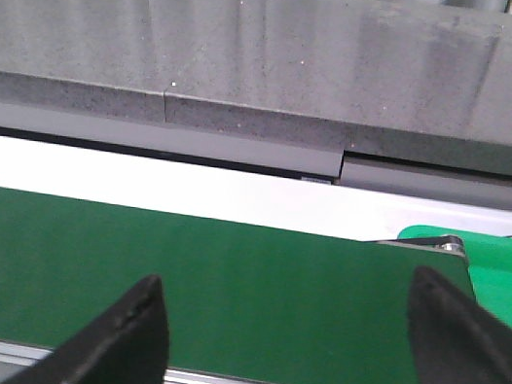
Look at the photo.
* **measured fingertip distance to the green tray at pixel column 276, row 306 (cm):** 24.6
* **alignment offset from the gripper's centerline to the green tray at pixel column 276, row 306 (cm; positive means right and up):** [-0.9, -14.3]
